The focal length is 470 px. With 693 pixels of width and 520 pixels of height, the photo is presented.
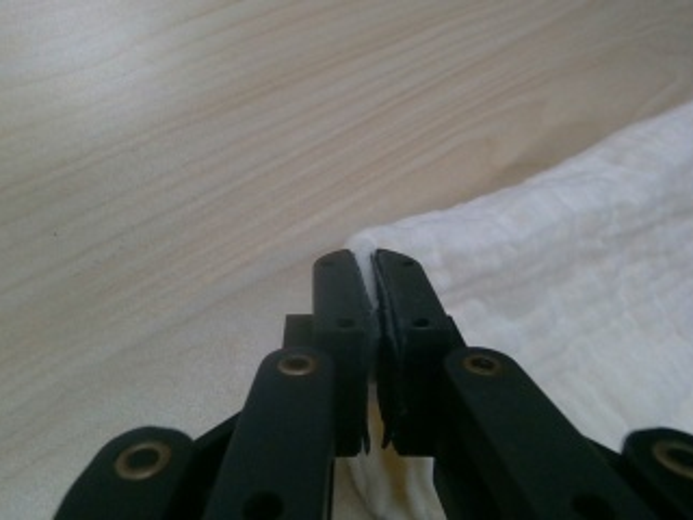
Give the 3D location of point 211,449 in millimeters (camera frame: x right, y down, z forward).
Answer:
(-19, 26, 63)

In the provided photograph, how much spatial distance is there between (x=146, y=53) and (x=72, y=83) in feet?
0.09

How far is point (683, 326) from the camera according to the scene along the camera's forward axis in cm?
14.4

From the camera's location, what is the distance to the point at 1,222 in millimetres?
120

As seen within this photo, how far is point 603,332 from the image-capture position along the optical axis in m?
0.13

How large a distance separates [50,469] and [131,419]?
1.8 cm

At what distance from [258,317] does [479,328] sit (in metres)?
0.06

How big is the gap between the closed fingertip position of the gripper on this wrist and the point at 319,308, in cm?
3.2

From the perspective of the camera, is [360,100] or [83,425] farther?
[360,100]

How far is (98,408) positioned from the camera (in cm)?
10.4

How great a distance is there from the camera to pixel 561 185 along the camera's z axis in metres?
0.16

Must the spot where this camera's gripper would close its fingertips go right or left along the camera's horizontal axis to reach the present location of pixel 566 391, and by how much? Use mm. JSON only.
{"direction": "right", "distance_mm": 50}

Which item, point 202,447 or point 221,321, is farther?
point 221,321

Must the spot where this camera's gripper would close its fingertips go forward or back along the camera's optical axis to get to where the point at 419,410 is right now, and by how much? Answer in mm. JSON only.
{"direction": "back", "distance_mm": 35}

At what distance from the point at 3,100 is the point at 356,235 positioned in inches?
4.62

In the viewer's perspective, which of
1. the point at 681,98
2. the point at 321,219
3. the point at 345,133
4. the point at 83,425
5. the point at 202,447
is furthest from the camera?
the point at 681,98

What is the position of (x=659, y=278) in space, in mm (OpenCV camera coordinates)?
(99, 6, 155)

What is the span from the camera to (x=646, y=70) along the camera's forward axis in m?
0.23

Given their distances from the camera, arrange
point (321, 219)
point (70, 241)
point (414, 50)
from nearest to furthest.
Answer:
point (70, 241)
point (321, 219)
point (414, 50)

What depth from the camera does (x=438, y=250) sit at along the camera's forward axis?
12.4 centimetres

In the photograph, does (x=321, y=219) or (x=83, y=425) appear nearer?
(x=83, y=425)

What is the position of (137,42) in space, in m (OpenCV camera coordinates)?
(-0.076, -0.079, 0.165)

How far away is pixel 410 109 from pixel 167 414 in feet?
0.44

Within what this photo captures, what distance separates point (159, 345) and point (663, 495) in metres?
0.10

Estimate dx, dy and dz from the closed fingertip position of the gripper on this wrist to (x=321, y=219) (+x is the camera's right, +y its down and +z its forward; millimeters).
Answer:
(-11, -20, 31)

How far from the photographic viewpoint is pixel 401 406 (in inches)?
3.10

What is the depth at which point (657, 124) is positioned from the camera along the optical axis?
0.606 feet
